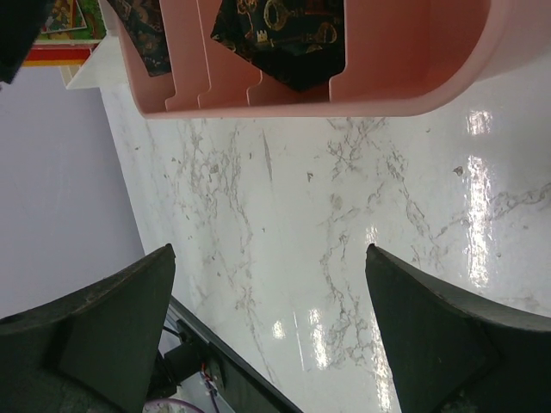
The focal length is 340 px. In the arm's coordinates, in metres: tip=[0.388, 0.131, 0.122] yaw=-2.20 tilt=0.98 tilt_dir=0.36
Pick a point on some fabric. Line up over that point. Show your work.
Fabric: at (291, 39)
Going straight down, the gripper lands at: (405, 198)
Offset right in the picture ≈ -0.002 m
Offset up in the picture ≈ 0.086 m
Picture right, in the arm's axes = (cos(yaw), sin(yaw)) = (cos(-2.20), sin(-2.20)) = (-0.589, -0.808)
Picture up, in the arm's axes = (-sin(yaw), cos(yaw)) = (0.808, -0.589)
Move = offset right * picture right + offset up * picture up = -0.002 * (-0.589, -0.808) + 0.086 * (0.808, -0.589) = (0.071, -0.049) m
New position = tip + move = (0.388, 0.131) + (0.071, -0.049) = (0.459, 0.082) m
Length of the move = sqrt(0.071^2 + (-0.049)^2) = 0.086 m
Lined up before moving (within 0.02 m)? 0.086 >= 0.02, so no
